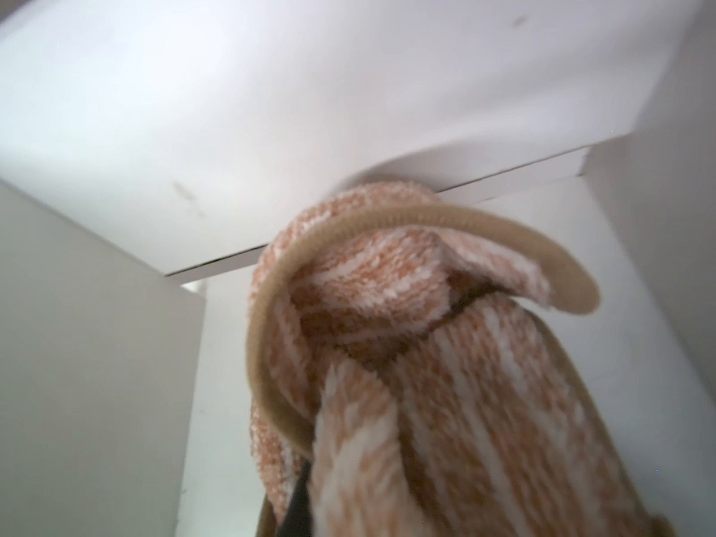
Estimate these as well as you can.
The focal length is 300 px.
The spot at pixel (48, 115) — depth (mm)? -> around 60 millimetres
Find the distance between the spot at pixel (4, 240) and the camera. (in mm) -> around 73 millimetres
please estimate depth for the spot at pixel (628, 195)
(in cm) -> around 9 centimetres
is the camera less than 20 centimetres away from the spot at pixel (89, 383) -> yes
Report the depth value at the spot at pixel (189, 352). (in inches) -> around 5 inches
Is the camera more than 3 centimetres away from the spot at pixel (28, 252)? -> yes
